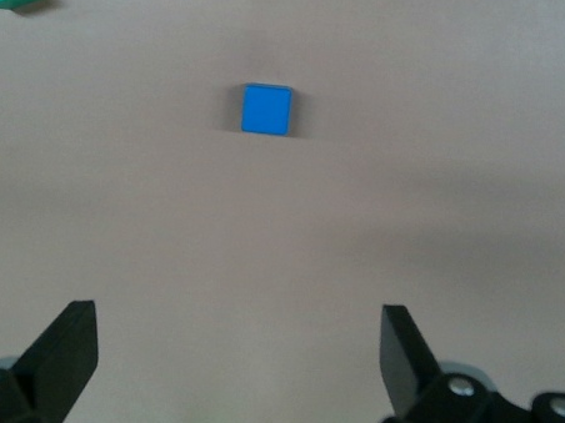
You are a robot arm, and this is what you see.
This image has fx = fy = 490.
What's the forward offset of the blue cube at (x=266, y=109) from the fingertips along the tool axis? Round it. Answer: Around 36 centimetres.
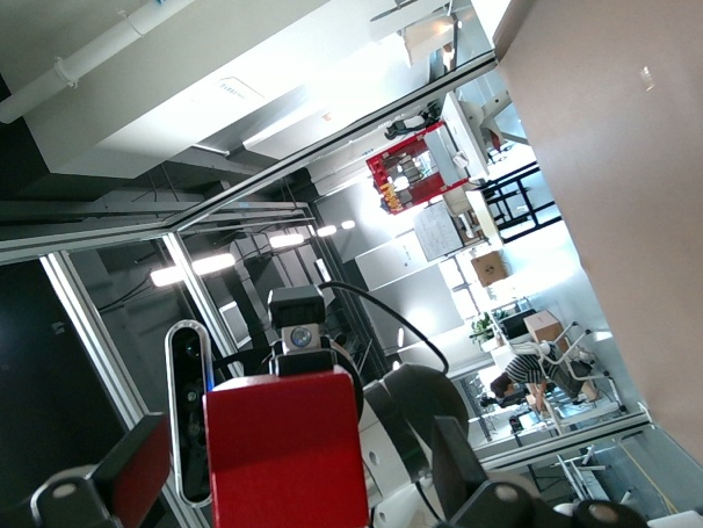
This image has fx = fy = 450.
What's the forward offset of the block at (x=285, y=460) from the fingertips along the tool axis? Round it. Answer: Around 1 centimetre.
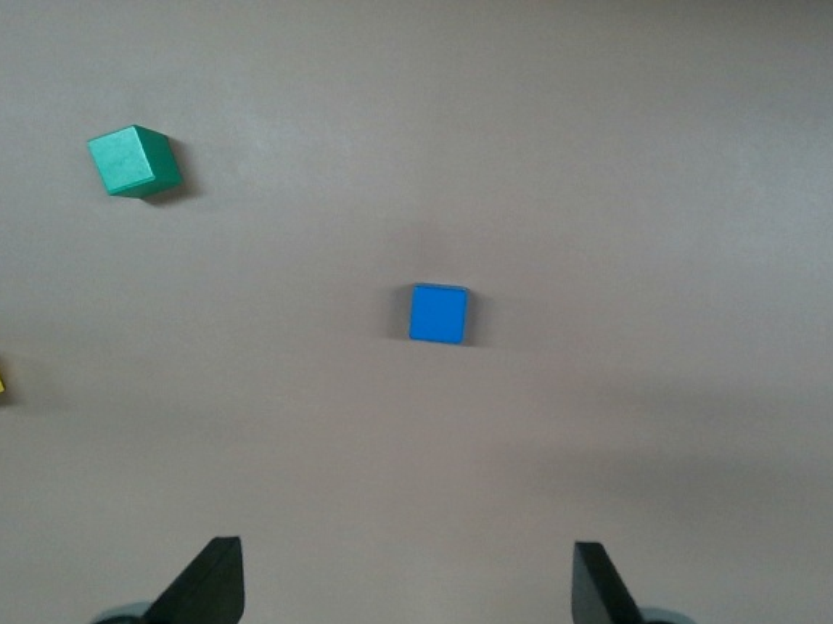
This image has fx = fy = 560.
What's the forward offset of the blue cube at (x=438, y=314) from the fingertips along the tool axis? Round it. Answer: Around 36 centimetres.
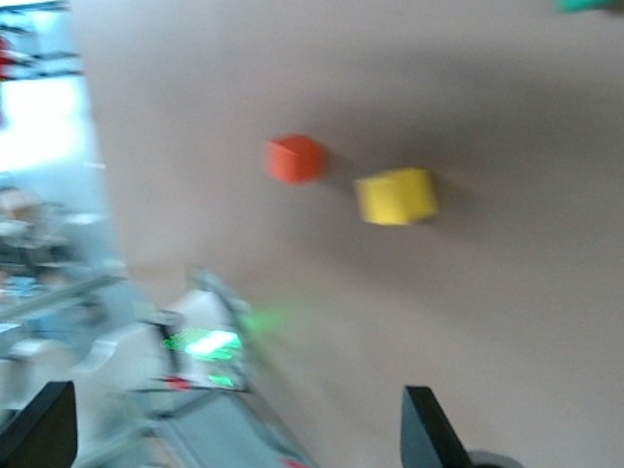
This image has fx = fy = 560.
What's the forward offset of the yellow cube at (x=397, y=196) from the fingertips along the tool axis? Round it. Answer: Around 42 centimetres.
